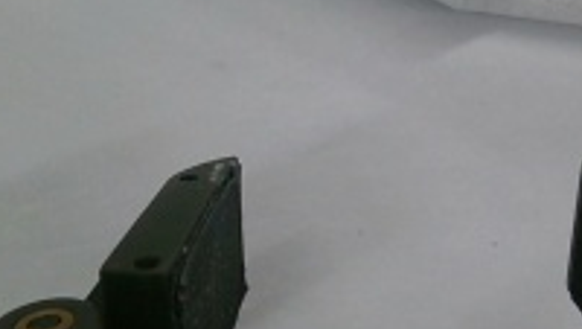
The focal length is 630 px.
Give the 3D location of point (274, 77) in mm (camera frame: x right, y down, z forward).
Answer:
(-3, -21, 157)

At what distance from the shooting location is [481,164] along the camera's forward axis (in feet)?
0.527

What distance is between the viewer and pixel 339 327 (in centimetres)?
13.5

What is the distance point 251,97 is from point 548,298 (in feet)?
0.287

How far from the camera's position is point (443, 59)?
17.1cm

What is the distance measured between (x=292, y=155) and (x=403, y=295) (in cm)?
4.1

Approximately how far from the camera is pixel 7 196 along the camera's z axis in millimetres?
131

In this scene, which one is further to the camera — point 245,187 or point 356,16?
point 356,16

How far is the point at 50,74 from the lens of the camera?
0.474 ft

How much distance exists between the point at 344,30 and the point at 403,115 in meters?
0.028

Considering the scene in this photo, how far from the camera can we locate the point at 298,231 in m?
0.142

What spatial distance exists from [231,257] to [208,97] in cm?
6.1

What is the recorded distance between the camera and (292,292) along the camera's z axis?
5.35 inches

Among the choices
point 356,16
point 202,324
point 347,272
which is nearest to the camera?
point 202,324

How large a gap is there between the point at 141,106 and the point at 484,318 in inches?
3.65

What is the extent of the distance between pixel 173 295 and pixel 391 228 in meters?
0.085

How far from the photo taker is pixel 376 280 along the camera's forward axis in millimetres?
141

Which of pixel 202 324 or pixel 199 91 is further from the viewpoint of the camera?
pixel 199 91

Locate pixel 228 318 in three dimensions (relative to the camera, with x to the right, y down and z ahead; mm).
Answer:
(-9, 24, 96)

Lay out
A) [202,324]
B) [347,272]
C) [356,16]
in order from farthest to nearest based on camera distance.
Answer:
[356,16], [347,272], [202,324]

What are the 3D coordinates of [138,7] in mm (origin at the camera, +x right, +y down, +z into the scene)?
(-36, -37, 156)

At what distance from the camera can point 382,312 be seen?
138 mm

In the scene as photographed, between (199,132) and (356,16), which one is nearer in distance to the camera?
(199,132)
